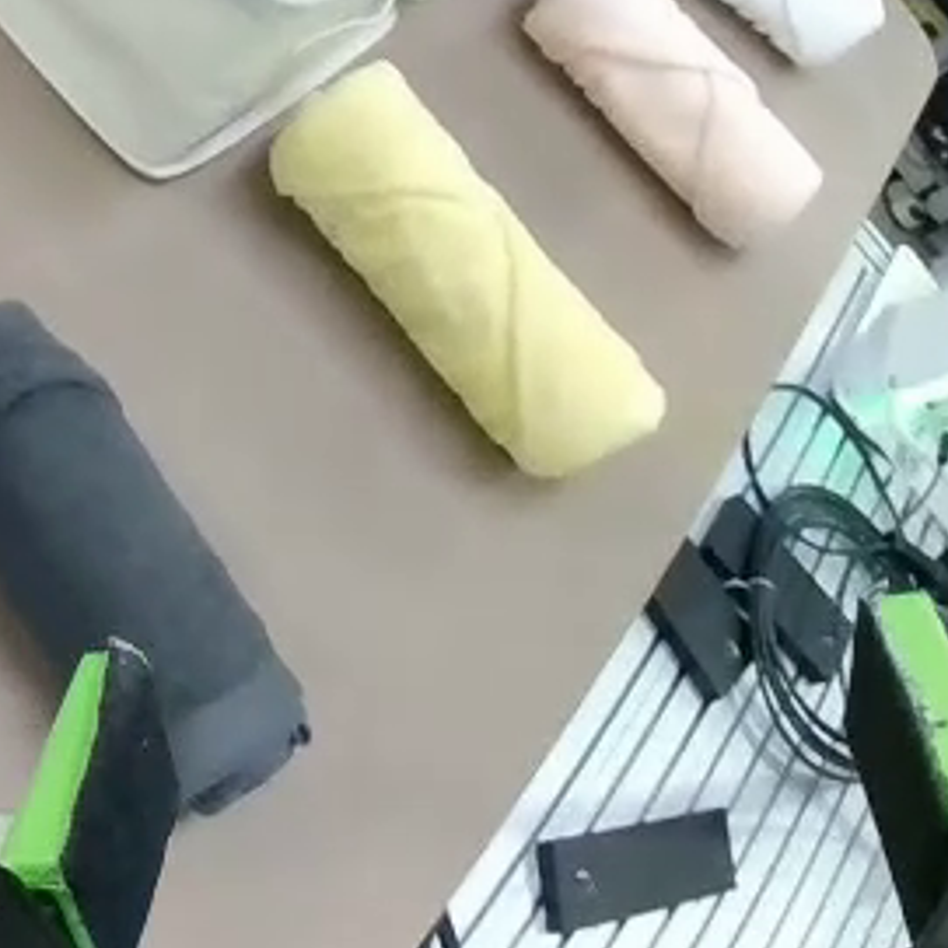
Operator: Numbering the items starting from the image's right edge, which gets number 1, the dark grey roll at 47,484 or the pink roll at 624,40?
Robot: the pink roll
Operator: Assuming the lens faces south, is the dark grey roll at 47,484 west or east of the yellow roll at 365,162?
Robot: east
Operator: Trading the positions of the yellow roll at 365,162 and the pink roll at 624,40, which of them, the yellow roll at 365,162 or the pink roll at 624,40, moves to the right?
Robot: the yellow roll
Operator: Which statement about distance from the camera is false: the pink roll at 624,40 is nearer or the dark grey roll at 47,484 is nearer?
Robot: the pink roll is nearer
